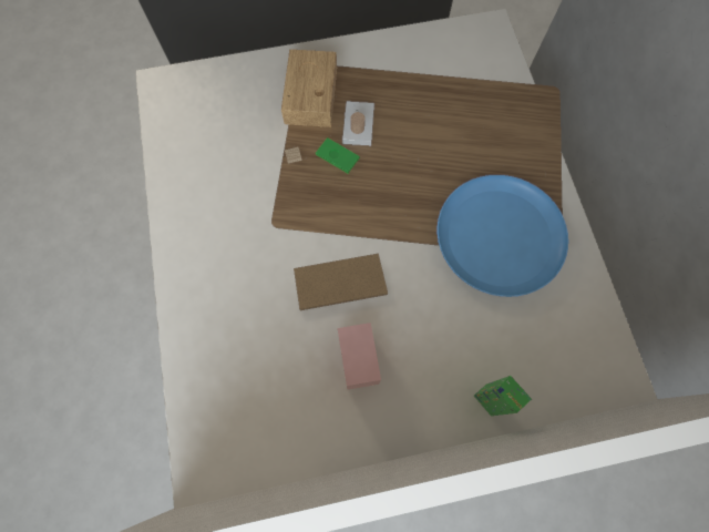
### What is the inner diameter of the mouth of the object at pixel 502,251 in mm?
228

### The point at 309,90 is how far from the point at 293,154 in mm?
128

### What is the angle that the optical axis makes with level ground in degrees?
72

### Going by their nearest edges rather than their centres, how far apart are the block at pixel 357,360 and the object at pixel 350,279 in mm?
57

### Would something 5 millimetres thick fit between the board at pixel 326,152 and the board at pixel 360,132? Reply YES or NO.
YES

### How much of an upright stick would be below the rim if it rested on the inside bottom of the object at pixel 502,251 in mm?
18

